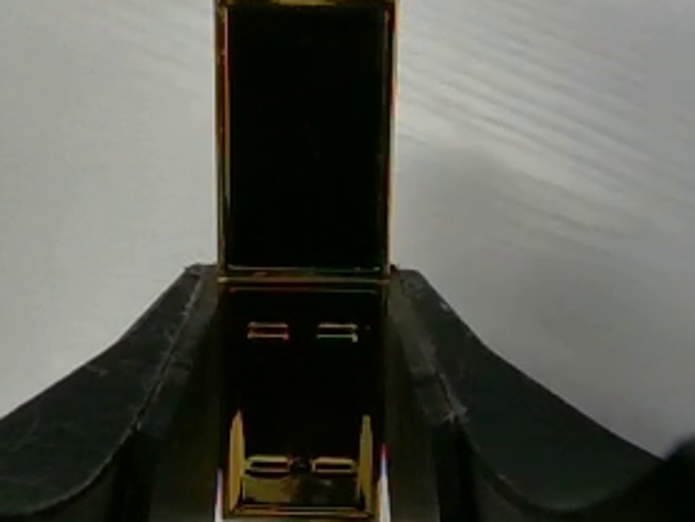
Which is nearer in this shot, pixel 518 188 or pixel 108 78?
pixel 518 188

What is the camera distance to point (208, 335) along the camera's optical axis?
118 millimetres

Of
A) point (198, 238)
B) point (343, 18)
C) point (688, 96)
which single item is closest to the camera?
point (343, 18)

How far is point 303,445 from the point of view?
139mm

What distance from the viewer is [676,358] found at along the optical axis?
0.23 metres

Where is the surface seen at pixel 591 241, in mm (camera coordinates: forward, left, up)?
(239, -58, 5)

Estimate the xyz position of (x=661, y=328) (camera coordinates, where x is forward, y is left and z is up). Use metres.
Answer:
(0.236, -0.073, -0.015)

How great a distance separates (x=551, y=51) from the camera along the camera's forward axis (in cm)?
24.2

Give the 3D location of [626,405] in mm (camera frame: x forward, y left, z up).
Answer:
(237, -64, -33)

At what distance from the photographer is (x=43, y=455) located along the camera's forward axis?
7.8 centimetres

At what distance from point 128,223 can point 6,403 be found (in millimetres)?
59

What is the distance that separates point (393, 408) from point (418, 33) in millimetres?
148

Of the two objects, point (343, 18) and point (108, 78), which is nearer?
point (343, 18)

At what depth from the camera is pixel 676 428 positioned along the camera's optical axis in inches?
9.23

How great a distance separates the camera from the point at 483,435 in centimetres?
8.4

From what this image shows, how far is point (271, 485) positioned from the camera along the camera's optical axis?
0.461 ft

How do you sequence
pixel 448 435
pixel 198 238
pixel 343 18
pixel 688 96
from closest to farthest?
pixel 448 435
pixel 343 18
pixel 688 96
pixel 198 238

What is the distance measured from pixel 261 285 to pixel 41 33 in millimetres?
166

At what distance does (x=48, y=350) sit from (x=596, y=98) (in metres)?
0.16

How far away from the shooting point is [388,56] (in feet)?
0.44

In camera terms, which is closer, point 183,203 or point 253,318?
point 253,318

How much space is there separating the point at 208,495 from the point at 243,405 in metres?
0.02

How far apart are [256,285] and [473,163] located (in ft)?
0.40
